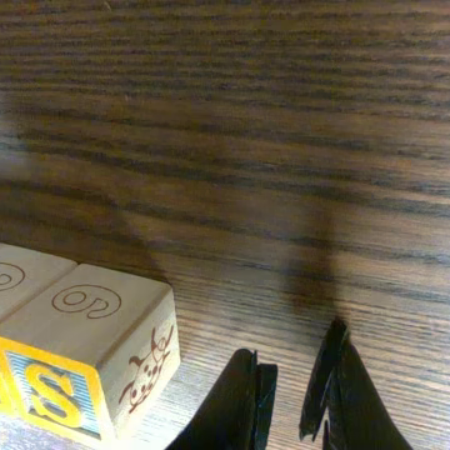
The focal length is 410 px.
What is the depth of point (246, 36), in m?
0.076
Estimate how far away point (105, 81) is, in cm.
9.0
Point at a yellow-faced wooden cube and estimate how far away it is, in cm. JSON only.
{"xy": [86, 345], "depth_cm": 9.1}
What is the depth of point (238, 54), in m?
0.078
